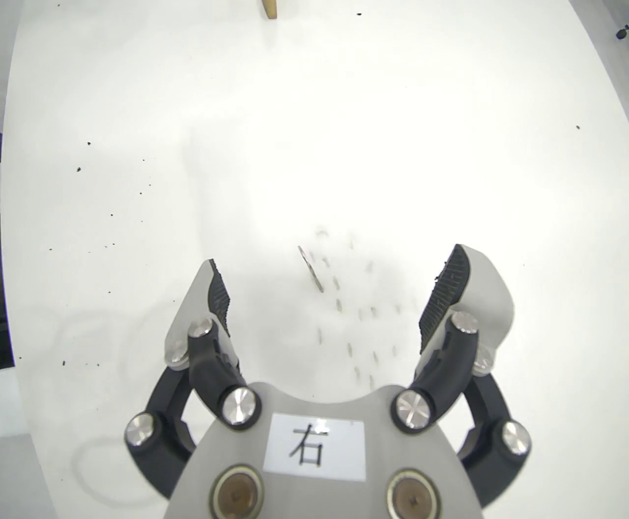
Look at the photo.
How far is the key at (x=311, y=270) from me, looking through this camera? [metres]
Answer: Approximately 0.158 m
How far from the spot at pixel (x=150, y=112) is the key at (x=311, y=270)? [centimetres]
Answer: Approximately 17.0 cm
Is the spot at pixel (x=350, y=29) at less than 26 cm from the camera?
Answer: Yep
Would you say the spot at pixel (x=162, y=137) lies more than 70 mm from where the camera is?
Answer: Yep
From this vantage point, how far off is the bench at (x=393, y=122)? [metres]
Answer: Approximately 0.175 m
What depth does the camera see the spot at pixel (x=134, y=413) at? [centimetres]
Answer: Approximately 14.3 cm
